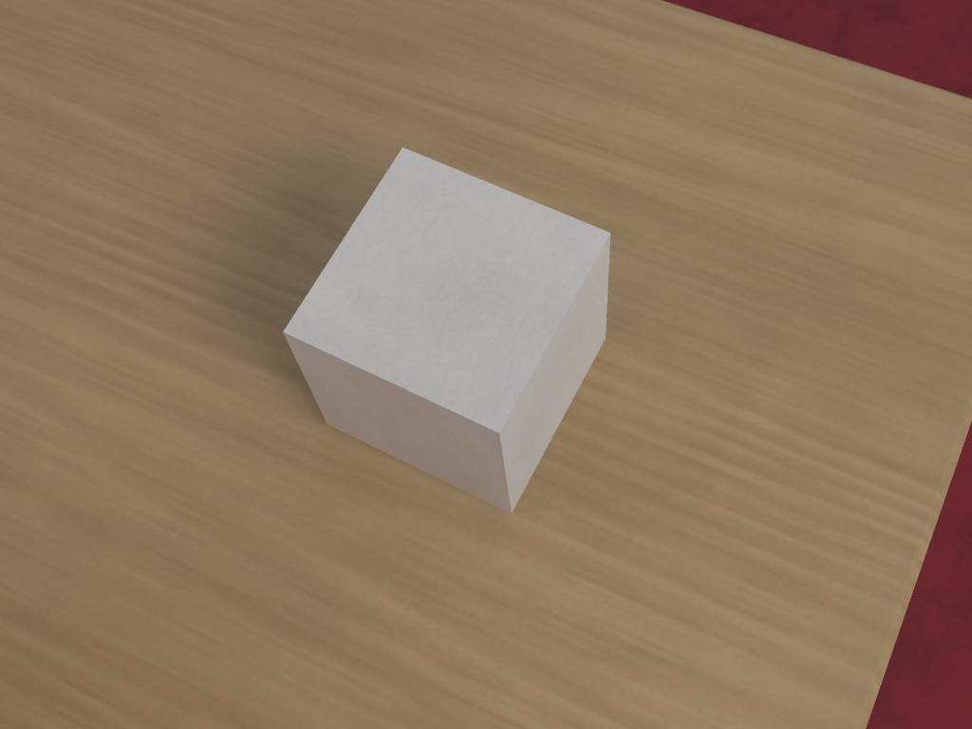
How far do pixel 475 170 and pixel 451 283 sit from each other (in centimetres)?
6.4

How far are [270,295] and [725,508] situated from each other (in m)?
0.101

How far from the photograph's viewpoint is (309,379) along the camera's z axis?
22.2 cm

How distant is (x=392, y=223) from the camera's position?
0.213 meters

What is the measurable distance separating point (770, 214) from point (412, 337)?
0.091 m

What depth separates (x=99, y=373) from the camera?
0.251 meters

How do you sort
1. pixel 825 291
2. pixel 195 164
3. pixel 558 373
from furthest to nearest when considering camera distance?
pixel 195 164 > pixel 825 291 > pixel 558 373

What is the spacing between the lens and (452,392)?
0.654 ft

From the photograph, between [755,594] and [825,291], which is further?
[825,291]

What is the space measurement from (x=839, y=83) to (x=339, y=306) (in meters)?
0.129

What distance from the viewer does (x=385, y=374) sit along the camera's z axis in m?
0.201

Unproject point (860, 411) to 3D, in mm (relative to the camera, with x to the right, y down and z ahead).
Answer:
(71, 9, 237)

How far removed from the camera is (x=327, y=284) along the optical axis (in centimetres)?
20.9

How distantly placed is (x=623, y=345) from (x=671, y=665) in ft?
0.207

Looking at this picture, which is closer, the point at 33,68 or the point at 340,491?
the point at 340,491

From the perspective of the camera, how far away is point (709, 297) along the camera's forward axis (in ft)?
0.816

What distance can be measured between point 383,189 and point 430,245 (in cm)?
1.4

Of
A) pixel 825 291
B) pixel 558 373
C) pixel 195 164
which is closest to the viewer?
pixel 558 373

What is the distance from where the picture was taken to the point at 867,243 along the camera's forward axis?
0.826ft

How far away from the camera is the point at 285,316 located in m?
0.253

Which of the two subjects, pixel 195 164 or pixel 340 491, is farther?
pixel 195 164

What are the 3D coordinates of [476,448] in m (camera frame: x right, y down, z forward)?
(-0.002, 0.014, 0.208)

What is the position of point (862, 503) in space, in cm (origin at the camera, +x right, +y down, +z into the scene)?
(6.9, 2.6, 22.9)
